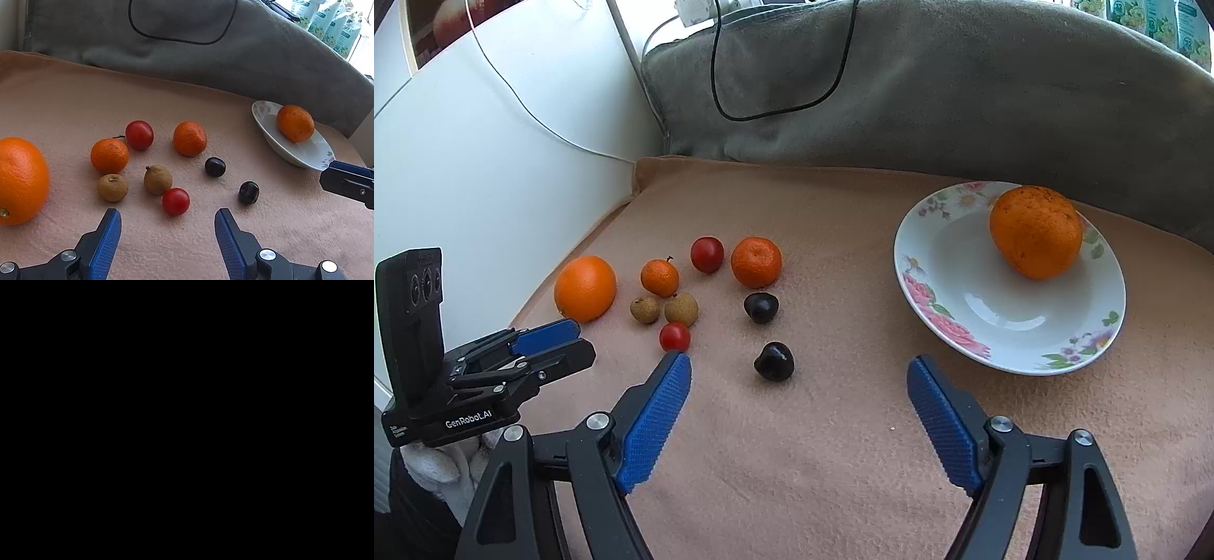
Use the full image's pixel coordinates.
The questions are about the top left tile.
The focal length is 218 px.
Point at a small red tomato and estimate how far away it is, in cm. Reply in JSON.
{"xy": [175, 201], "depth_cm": 18.4}
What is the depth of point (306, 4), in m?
0.385
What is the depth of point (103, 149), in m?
0.189
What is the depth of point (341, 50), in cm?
45.8
